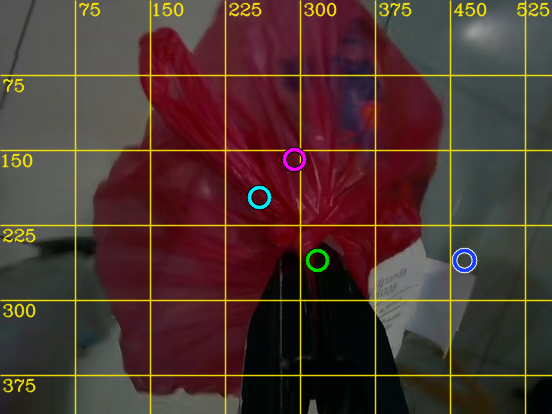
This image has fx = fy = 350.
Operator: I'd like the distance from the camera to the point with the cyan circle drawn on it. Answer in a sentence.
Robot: The estimated depth of the point with the cyan circle drawn on it from the camera is 11.5 cm.
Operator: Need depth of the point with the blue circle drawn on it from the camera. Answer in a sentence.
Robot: From the viewpoint of this photo, the point with the blue circle drawn on it is 86.8 cm away.
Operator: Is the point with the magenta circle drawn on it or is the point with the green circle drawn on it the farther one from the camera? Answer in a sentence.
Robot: Of the pair the point with the magenta circle drawn on it and the point with the green circle drawn on it, the one farther out is the point with the magenta circle drawn on it.
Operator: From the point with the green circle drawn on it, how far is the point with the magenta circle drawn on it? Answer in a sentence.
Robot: The distance of the point with the green circle drawn on it from the point with the magenta circle drawn on it is about 3.7 cm.
